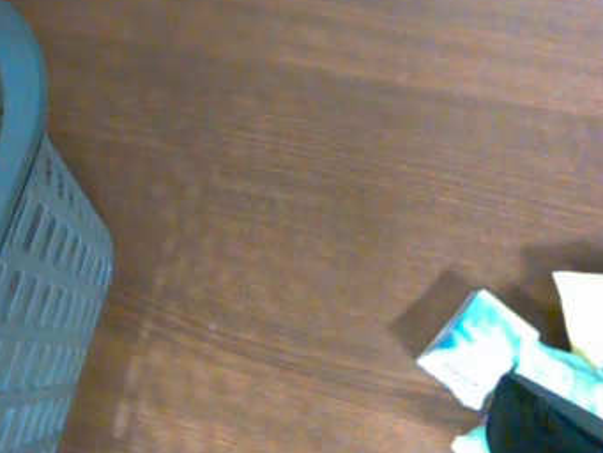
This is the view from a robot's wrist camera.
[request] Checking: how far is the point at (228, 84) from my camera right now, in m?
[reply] Approximately 0.540 m
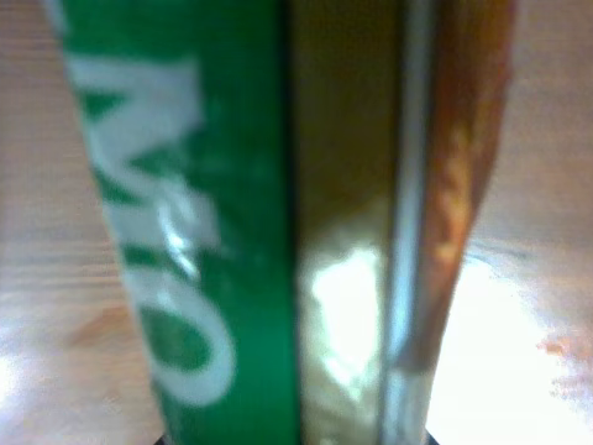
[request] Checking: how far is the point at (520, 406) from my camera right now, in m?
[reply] Approximately 0.362 m
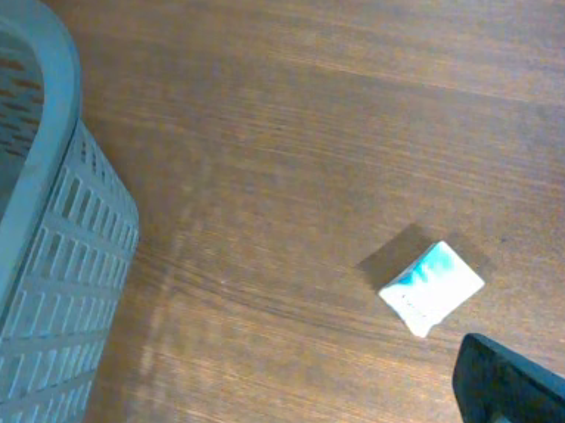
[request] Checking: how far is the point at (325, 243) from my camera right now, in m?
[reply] Approximately 0.486 m
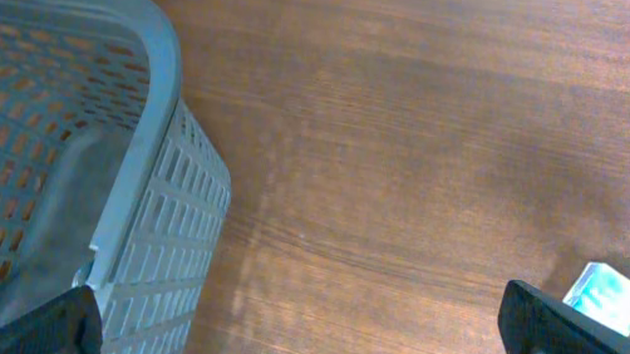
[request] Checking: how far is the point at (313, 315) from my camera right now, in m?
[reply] Approximately 0.459 m
